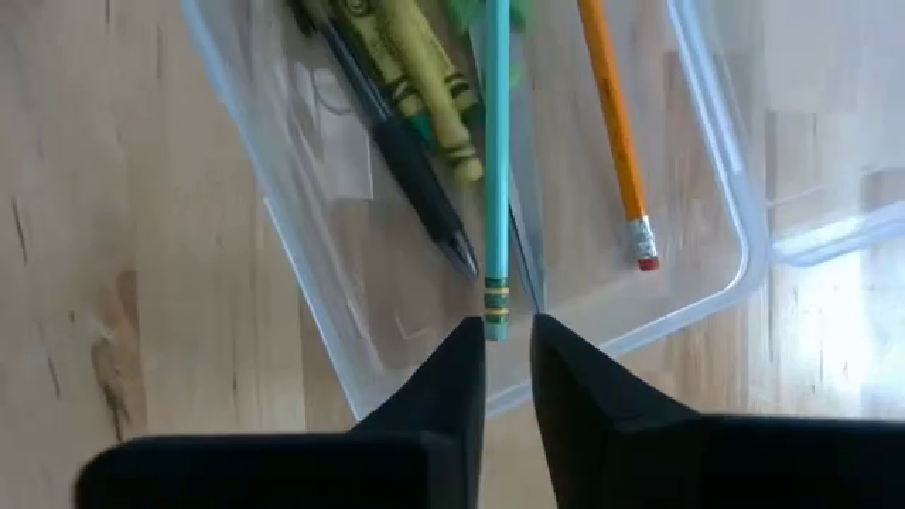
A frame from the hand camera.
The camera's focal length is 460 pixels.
Operator: Align with the orange pencil seen at (598, 41): left or right?
Robot: Right.
Operator: Which way should you move, and how far in each direction, so you point directly at the dark pen? No need to be exact.
Robot: 3 centimeters left, 4 centimeters up.
Operator: does the light blue pencil seen at (498, 252) fall within 5 centimeters of gripper tips
Robot: Yes.
Operator: I'd like the distance from the camera to the dark pen. No need to be exact.
Robot: 14 centimeters.
